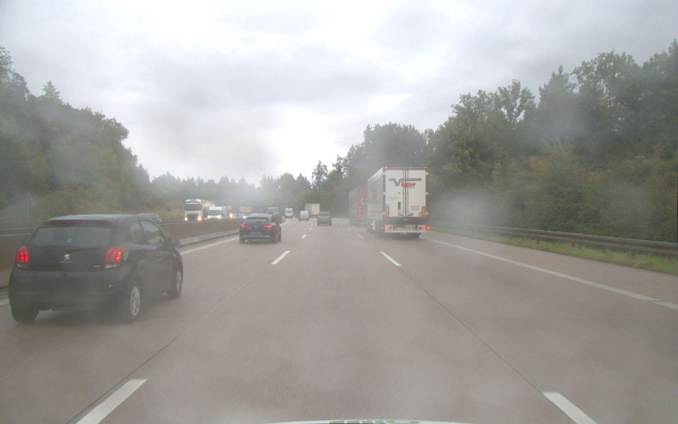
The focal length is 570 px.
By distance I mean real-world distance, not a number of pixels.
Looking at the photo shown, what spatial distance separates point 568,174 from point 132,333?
3087 cm

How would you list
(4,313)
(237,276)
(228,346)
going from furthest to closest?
(237,276) → (228,346) → (4,313)

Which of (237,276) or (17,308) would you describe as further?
(237,276)

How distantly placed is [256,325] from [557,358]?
154 inches

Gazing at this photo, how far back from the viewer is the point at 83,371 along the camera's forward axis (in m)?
5.69

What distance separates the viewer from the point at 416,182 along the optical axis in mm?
31626

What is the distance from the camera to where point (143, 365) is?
18.7 ft

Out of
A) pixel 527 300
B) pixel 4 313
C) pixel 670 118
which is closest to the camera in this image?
pixel 4 313

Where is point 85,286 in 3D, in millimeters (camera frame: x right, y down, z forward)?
(-2774, 791, 6106)

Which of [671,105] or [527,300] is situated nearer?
[527,300]

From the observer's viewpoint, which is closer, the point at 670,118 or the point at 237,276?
the point at 237,276

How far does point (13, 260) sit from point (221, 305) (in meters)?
3.94

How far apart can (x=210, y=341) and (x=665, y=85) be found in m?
66.6

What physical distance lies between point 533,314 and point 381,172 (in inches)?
913

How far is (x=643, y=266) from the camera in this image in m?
16.3

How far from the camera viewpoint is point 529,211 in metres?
35.7

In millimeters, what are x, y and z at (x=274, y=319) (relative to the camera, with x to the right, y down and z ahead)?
(-1015, 1526, 8247)

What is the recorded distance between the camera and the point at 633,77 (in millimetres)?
61298

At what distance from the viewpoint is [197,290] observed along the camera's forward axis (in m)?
11.3

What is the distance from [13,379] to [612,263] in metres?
16.5

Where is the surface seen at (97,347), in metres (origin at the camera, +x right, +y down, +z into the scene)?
(-2.58, 1.38, 5.96)

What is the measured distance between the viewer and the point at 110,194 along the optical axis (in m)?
6.23

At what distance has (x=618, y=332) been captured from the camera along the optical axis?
7465 mm
